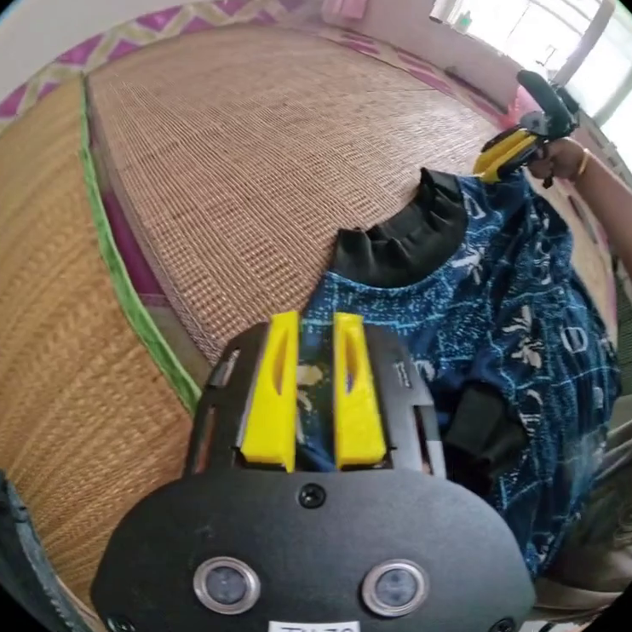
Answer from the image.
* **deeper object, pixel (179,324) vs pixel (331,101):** pixel (331,101)
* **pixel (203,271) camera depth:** 9 inches
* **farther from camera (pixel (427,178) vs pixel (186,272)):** pixel (427,178)
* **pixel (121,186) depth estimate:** 10 inches
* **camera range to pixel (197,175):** 11 inches
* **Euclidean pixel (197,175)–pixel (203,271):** 6 inches
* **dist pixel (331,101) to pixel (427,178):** 12 inches
